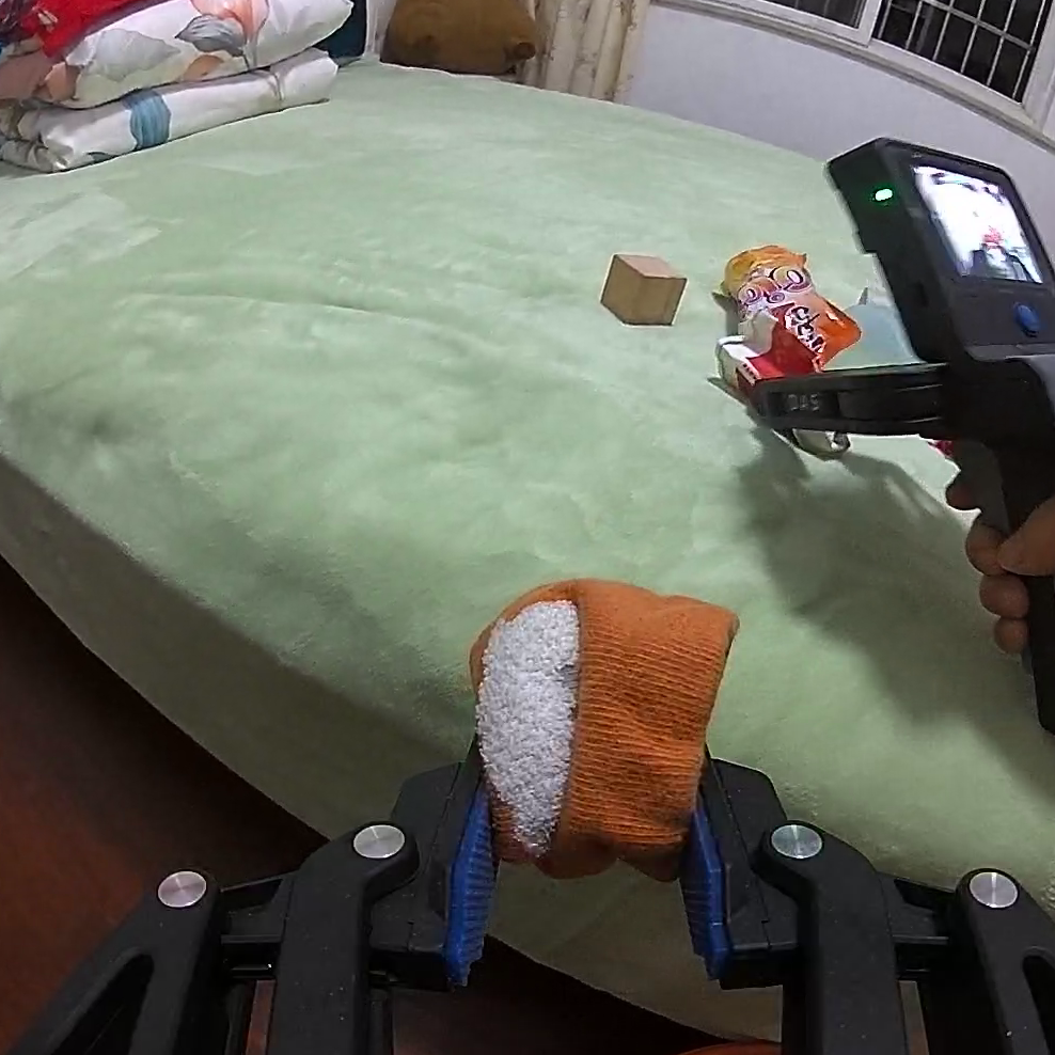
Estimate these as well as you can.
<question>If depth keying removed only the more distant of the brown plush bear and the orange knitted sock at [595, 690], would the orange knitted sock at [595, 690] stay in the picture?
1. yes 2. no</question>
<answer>1.</answer>
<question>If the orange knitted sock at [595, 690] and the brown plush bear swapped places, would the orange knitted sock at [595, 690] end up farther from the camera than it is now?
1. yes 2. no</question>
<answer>1.</answer>
